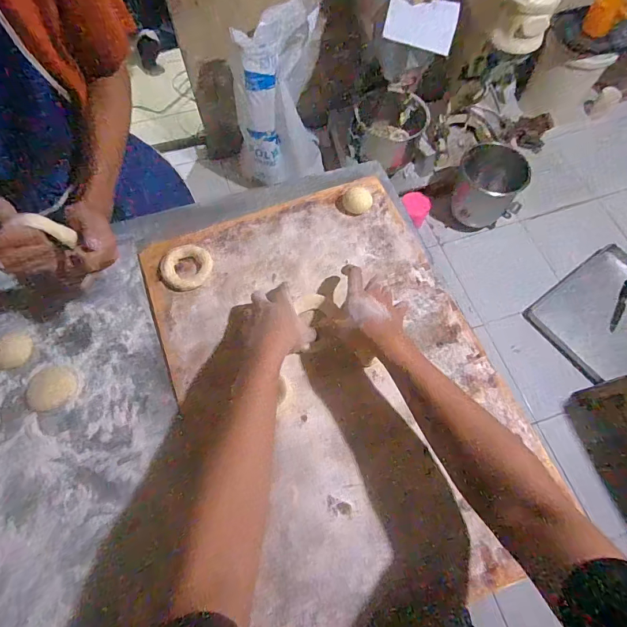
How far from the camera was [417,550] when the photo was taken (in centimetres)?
46.9

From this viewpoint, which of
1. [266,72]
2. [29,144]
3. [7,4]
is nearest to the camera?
[7,4]

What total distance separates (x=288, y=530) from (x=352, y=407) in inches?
6.81

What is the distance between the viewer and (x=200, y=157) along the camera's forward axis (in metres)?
2.042

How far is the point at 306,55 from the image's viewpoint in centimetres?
154.4

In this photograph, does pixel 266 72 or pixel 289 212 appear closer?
pixel 289 212

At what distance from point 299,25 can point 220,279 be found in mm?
1291

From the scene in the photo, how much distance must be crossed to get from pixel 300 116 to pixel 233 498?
5.357ft

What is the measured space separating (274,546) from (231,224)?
487mm

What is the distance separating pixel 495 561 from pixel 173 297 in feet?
1.839

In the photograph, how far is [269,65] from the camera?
1423 mm

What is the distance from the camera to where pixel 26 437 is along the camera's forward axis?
534 mm

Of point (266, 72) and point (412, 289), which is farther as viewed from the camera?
point (266, 72)

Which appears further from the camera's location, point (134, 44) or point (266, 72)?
point (134, 44)

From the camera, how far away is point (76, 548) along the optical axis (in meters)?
0.481

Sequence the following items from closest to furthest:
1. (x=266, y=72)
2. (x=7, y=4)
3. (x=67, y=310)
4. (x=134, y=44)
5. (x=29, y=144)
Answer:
(x=7, y=4)
(x=29, y=144)
(x=67, y=310)
(x=266, y=72)
(x=134, y=44)

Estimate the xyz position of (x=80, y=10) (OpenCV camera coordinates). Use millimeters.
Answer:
(-318, -414, 538)

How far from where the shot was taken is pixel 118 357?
1.919 ft

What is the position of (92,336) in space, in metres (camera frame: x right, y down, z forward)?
(-0.338, 0.036, 0.602)

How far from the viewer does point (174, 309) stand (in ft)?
2.012

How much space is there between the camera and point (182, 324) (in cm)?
60.2

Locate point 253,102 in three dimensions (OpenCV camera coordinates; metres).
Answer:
(-0.236, -0.836, 1.561)

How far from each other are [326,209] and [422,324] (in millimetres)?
258
